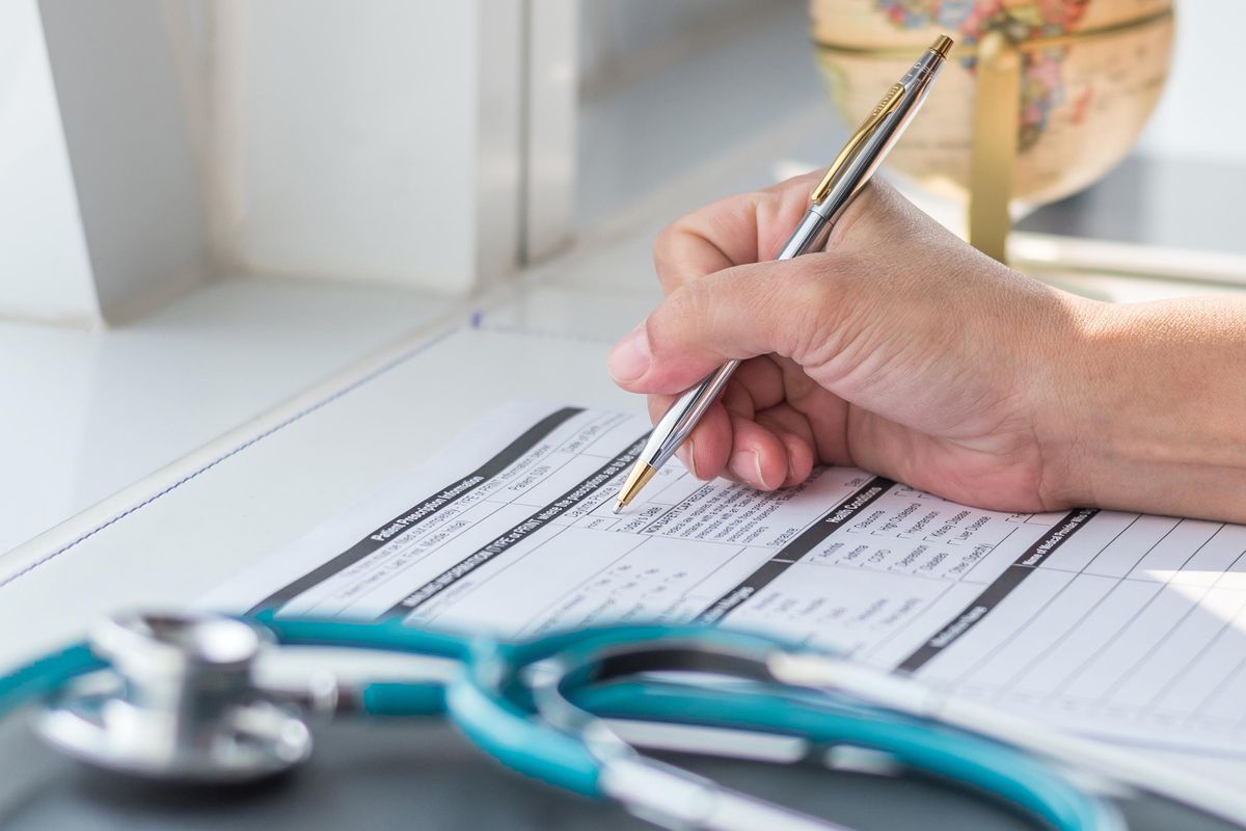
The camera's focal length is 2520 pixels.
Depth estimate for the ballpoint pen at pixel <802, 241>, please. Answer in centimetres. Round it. About 60 cm.
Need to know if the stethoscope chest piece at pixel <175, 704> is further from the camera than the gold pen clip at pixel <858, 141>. no
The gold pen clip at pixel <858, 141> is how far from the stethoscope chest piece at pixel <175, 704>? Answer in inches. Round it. Roughly 9 in in a straight line.
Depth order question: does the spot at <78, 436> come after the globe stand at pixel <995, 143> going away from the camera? no
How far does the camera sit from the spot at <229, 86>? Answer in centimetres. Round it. Estimated at 78 cm.
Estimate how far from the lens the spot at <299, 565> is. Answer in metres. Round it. It's roughly 0.55 m from the lens.
